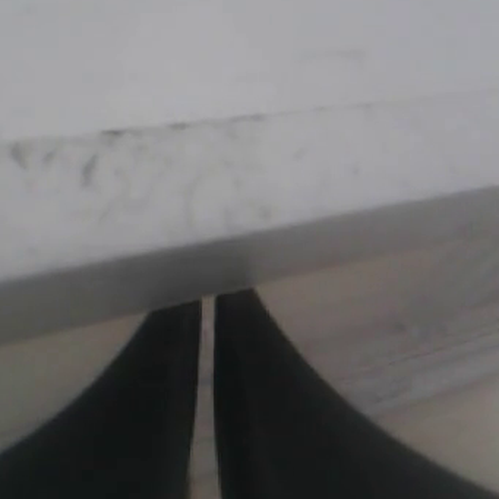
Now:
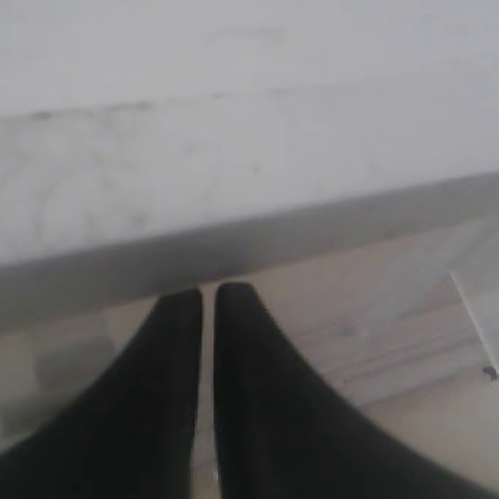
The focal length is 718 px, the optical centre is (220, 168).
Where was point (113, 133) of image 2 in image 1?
[238, 141]
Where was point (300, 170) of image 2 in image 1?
[393, 173]
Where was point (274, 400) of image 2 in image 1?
on the gripper
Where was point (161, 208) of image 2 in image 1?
[283, 204]
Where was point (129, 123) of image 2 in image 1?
[250, 133]
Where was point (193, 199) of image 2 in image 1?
[308, 197]
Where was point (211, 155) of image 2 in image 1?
[319, 160]
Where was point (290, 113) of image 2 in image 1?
[380, 124]
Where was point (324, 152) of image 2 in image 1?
[411, 158]
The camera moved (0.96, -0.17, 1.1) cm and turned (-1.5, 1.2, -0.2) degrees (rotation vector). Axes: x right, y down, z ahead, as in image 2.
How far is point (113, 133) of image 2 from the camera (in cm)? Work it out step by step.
Same point in image 1: (238, 141)
Lens distortion: small
Corrected for the turn = (238, 141) rotated by (1.5, -1.2, 0.2) degrees = (223, 122)
Disparity in x = 223 - 113 = 110 px
Pixels from centre = 223 - 220 = 3 px
Depth = (focal length · move right - pixels from centre · move ahead) / disparity = (718 · 0.96 - 3 · 1.1) / 110 = (689.28 - 3.3) / 110 = 685.98 / 110 = 6.2 cm
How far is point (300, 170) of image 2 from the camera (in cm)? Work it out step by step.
Same point in image 1: (393, 173)
Lens distortion: small
Corrected for the turn = (393, 173) rotated by (1.5, -1.2, 0.2) degrees = (377, 155)
Disparity in x = 377 - 300 = 77 px
Pixels from centre = 377 - 220 = 157 px
Depth = (focal length · move right - pixels from centre · move ahead) / disparity = (718 · 0.96 - 157 · 1.1) / 77 = (689.28 - 172.7) / 77 = 516.58 / 77 = 6.7 cm
